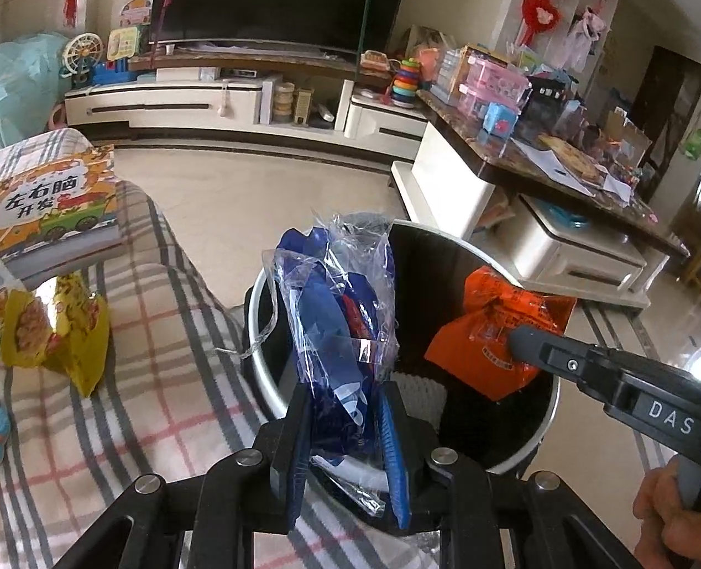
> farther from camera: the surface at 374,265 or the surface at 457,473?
The surface at 374,265.
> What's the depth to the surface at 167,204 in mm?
1114 millimetres.
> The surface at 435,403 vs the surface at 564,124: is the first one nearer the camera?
Yes.
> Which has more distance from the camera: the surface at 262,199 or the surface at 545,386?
The surface at 262,199.
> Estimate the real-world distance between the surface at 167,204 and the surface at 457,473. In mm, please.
1309 millimetres.
